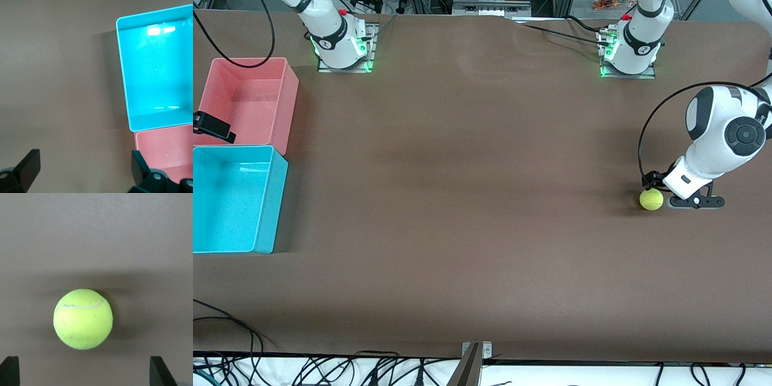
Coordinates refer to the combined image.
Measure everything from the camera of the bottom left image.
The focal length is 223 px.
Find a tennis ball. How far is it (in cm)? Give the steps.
Position in the image: (83, 318)
Edges: (61, 340), (104, 298)
Apparent size = √((104 - 61)² + (340 - 298)²) = 60 px
Physical size ≈ 6.7 cm
Depth = focal length × physical size / apparent size = 223 × 6.7 / 60 = 24.9 cm
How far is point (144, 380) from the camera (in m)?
0.292
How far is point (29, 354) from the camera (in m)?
0.295
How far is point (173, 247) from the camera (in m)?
0.258
